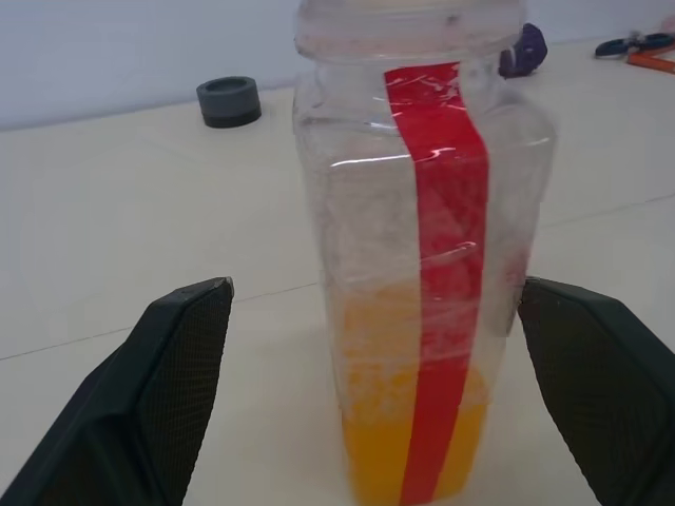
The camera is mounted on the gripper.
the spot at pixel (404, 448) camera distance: 4.4 inches.
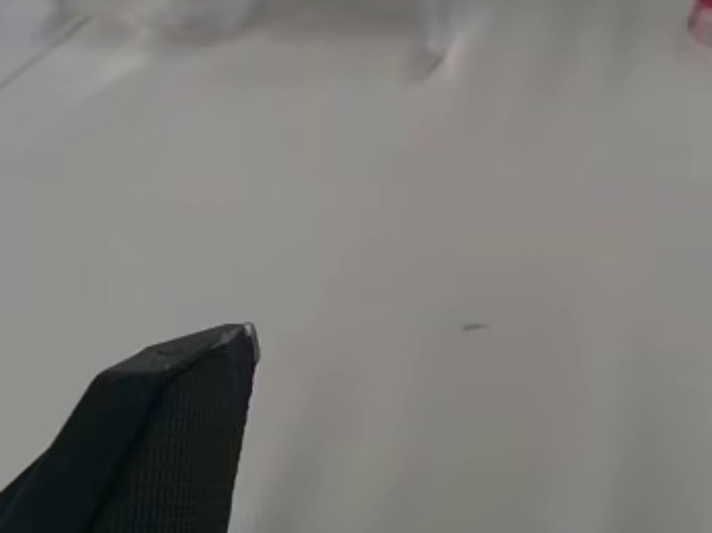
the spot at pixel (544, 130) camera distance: 11.6 inches.
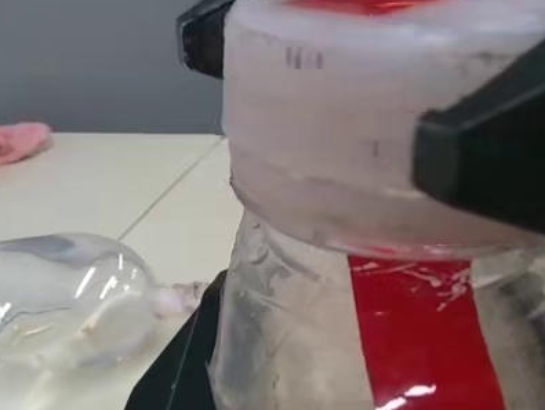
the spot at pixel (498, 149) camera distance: 2.0 inches.
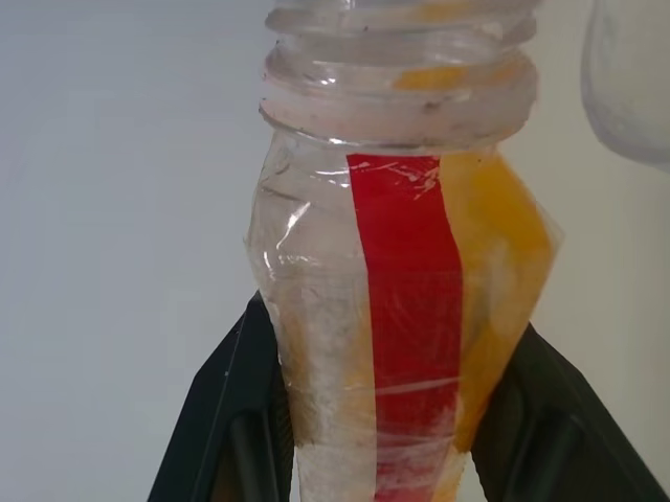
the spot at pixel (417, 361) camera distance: 2.4 inches.
